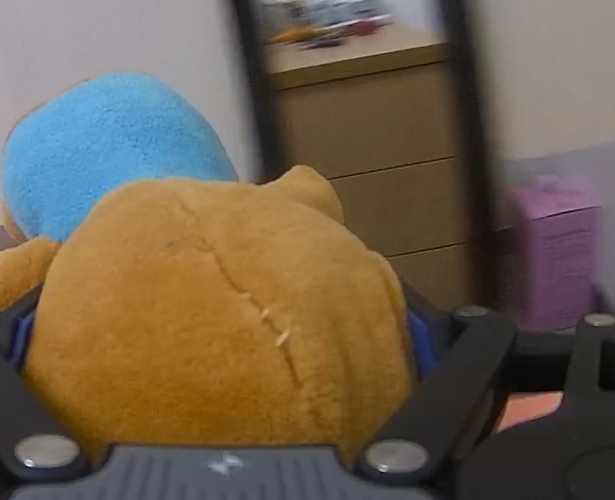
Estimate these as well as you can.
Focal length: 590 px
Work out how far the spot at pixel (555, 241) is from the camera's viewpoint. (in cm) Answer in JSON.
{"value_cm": 102.0}

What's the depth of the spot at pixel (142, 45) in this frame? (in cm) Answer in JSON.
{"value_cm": 36.0}

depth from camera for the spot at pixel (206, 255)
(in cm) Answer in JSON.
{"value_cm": 9.7}

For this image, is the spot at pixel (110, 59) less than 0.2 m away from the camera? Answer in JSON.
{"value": false}

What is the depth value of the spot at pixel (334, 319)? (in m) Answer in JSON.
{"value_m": 0.094}

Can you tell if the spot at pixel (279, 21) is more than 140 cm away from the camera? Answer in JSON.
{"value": false}

